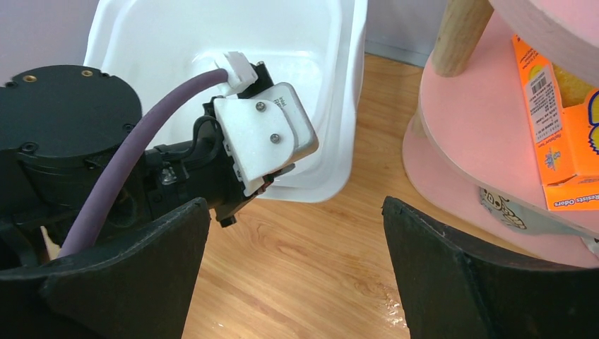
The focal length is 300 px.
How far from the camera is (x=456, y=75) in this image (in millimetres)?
265

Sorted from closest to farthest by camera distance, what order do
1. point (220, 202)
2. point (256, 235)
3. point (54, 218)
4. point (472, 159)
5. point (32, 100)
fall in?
1. point (32, 100)
2. point (54, 218)
3. point (220, 202)
4. point (472, 159)
5. point (256, 235)

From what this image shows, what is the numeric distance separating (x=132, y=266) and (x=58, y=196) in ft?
0.309

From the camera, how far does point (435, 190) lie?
407 mm

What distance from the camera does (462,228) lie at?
16.24 inches

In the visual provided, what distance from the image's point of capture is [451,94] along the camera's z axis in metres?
0.265

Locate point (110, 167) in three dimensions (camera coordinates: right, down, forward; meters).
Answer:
(-0.072, 0.000, 0.117)

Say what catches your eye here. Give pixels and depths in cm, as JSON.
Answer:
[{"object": "pink shelf", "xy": [459, 141], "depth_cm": 25.4}, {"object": "orange box", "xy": [558, 120], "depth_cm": 20.6}]

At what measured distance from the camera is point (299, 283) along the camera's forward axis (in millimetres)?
448

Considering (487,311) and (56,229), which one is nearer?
(487,311)

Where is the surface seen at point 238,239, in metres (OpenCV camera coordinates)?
(-0.093, 0.116, 0.487)

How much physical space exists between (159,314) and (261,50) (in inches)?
20.67

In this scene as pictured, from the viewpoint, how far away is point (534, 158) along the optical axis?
236 millimetres

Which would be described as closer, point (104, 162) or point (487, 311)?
point (487, 311)

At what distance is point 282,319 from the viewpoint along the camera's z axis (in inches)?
17.38

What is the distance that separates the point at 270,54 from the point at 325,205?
11.31 inches

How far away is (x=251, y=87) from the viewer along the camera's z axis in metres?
0.171

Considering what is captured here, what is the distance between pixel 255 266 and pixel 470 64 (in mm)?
386
